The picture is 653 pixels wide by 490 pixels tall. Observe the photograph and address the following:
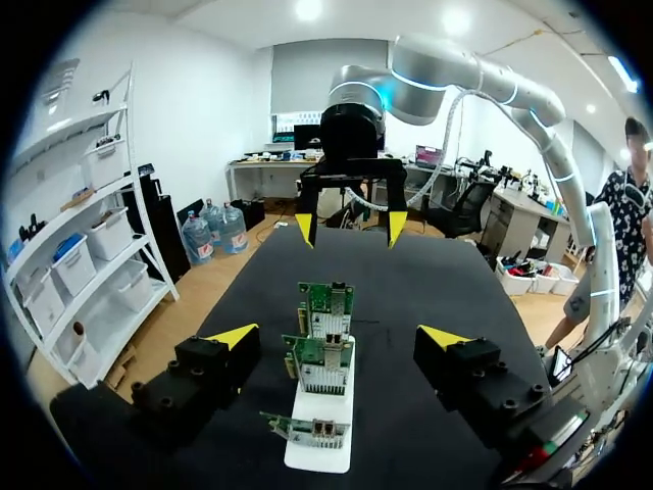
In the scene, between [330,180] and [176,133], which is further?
[176,133]

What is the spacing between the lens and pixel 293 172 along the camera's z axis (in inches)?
121.14

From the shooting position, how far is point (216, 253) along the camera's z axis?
1920 mm

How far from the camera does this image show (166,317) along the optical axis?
1.149 metres

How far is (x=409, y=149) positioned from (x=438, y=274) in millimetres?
2681

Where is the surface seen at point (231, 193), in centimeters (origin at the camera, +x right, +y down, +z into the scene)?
(-146.2, -77.9, 265.3)

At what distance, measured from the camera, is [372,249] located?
0.596 meters

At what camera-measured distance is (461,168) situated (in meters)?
2.158

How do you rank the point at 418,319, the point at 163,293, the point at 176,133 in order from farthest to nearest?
1. the point at 176,133
2. the point at 163,293
3. the point at 418,319

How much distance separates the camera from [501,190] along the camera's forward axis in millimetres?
1610

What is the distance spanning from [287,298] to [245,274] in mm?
140

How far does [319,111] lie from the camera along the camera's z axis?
2.610 metres

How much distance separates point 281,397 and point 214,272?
1.737m

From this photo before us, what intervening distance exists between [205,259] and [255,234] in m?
0.686

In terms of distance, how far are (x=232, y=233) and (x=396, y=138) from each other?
2392 millimetres

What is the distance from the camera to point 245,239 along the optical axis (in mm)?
1992

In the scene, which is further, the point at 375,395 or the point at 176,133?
the point at 176,133

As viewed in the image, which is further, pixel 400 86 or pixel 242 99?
pixel 242 99

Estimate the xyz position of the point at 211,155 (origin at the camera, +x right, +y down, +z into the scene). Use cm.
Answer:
(-150.6, -113.3, 209.3)

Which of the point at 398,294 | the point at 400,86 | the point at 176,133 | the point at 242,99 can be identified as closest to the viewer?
the point at 400,86

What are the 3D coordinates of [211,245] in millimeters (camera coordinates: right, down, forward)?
(-1206, -40, 1827)

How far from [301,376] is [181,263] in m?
1.907

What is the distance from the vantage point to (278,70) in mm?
2331
